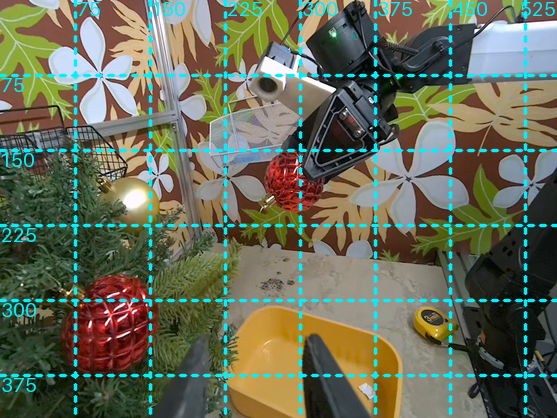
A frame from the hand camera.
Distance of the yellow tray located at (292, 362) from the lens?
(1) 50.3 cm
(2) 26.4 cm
1
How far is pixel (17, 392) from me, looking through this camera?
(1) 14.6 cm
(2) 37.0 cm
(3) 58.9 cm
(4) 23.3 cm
1
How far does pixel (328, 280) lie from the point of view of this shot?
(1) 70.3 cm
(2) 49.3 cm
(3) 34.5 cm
1
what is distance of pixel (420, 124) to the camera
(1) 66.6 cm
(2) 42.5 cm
1
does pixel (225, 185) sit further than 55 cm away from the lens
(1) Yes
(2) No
1
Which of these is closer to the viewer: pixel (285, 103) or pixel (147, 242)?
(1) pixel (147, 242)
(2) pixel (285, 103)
1
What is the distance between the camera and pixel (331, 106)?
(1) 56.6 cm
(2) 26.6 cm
2
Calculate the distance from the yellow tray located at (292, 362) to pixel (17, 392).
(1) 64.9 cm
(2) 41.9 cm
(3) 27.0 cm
2
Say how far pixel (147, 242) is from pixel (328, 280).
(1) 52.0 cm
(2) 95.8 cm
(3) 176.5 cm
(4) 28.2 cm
1
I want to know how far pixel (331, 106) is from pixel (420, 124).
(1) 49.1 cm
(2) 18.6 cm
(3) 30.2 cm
1
